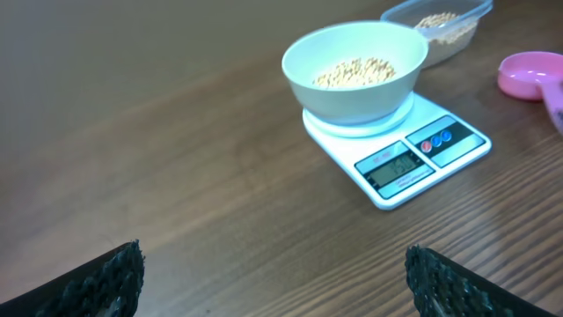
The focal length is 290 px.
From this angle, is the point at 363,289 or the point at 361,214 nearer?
the point at 363,289

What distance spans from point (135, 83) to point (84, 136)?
0.462ft

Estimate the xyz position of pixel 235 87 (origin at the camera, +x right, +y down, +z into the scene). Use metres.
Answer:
(-0.090, -0.137, 0.548)

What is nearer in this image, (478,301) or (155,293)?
(478,301)

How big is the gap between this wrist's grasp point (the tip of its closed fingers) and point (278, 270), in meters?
0.19

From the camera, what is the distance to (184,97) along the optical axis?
0.56 m

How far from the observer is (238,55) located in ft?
2.05

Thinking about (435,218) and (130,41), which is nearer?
(435,218)

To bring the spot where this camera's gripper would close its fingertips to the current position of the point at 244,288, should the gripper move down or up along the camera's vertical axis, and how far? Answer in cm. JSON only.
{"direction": "down", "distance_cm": 8.8}

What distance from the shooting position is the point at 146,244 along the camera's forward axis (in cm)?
33.0

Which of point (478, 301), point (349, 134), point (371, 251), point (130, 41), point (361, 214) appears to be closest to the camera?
point (478, 301)

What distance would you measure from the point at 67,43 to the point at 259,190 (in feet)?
1.42

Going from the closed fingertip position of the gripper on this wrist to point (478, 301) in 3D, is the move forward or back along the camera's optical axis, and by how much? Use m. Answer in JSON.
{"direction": "back", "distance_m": 0.029}

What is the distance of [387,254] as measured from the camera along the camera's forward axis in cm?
26.3

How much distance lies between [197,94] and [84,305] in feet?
1.75

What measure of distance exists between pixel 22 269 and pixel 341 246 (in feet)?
1.25

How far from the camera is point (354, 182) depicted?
0.33 meters

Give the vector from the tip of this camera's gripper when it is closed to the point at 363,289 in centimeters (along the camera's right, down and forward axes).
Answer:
(7.2, 7.9, 15.1)

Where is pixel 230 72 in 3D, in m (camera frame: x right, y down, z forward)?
(-0.110, -0.182, 0.600)

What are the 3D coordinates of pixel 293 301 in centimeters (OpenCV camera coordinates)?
(1.0, 12.6, 25.1)

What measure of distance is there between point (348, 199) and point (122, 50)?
490 mm

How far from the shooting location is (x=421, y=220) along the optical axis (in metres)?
0.28

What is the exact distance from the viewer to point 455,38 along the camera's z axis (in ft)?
1.41

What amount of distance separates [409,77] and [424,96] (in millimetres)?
147

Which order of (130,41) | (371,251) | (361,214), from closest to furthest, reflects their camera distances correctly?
(371,251)
(361,214)
(130,41)

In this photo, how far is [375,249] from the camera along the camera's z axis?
269mm

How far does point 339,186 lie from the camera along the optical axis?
0.33 m
